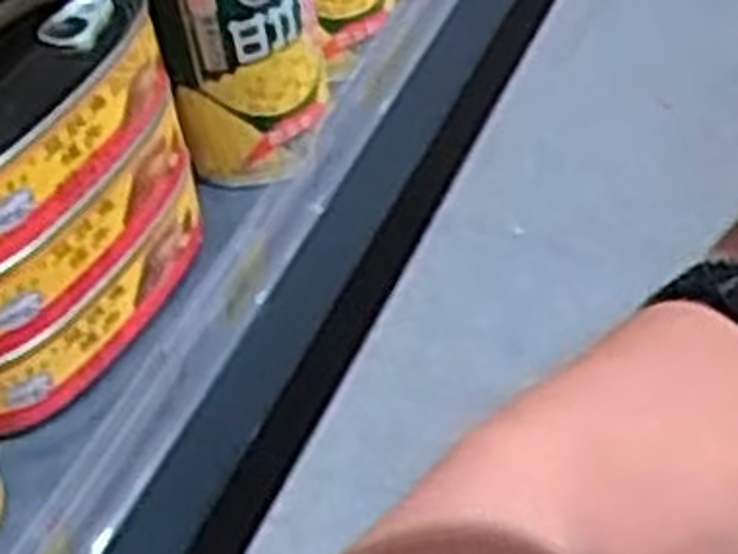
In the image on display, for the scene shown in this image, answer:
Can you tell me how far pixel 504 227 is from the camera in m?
0.846

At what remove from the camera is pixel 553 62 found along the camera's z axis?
959 mm

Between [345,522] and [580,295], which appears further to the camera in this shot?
[580,295]

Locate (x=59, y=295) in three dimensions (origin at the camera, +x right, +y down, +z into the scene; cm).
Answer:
(-11.1, 0.7, 49.4)

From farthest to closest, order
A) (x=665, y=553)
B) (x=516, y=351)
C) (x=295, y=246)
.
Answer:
(x=516, y=351) → (x=295, y=246) → (x=665, y=553)

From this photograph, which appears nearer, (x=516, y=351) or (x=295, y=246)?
(x=295, y=246)

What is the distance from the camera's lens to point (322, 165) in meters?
0.594

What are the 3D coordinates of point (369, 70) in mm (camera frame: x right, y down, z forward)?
(0, -95, 634)

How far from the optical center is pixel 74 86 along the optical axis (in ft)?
1.585

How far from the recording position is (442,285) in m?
0.805

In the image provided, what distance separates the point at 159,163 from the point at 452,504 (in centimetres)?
32.2

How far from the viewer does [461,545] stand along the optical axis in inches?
8.70

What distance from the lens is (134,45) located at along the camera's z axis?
49.7 centimetres

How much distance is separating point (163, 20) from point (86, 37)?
0.048 metres

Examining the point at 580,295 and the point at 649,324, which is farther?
the point at 580,295

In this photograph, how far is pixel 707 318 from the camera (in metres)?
0.296

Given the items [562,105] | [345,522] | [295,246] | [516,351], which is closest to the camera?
[295,246]

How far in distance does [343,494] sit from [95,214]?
0.256m

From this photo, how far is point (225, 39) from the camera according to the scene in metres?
0.552

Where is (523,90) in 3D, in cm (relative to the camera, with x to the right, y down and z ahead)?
(10.4, -12.6, 92.6)

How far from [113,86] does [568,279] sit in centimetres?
40.4

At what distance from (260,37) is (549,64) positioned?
0.434m

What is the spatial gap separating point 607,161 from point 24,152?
518 millimetres
